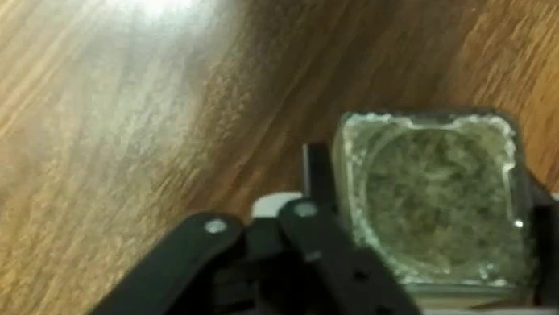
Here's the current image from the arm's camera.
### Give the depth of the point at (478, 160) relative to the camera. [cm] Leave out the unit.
13.2

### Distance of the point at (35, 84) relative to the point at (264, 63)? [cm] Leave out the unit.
9.7

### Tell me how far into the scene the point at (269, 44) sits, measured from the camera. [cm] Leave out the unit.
26.1

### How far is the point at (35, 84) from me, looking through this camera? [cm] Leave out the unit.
25.1

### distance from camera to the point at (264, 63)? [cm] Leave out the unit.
25.9

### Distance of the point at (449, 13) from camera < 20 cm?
no

